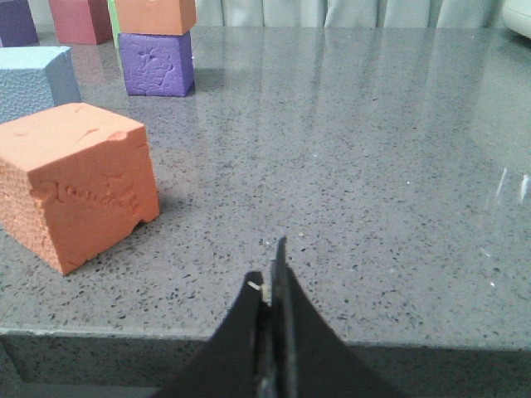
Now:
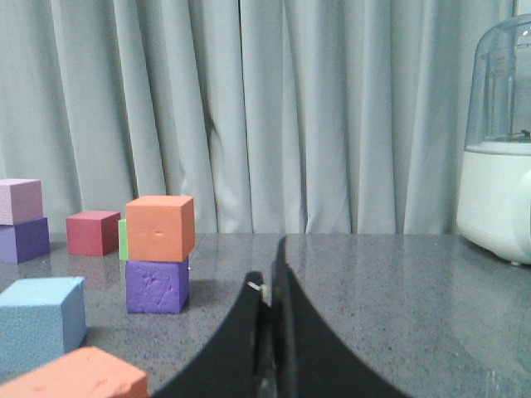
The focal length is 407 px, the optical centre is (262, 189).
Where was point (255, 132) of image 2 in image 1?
out of view
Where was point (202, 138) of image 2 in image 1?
out of view
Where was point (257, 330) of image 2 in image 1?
on the gripper
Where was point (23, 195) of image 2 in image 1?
out of view
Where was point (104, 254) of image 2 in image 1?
[98, 43]
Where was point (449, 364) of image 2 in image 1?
[479, 141]
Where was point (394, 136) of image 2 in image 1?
out of view
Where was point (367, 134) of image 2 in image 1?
out of view
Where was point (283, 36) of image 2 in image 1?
out of view
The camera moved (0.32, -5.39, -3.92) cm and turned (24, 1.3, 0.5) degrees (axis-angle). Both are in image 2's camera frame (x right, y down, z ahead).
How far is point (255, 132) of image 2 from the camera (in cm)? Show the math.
Same point in image 1: out of view, so can't triangulate
Depth ≈ 76.5 cm
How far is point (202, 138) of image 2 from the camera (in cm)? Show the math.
Same point in image 1: out of view, so can't triangulate
Depth ≈ 77.9 cm
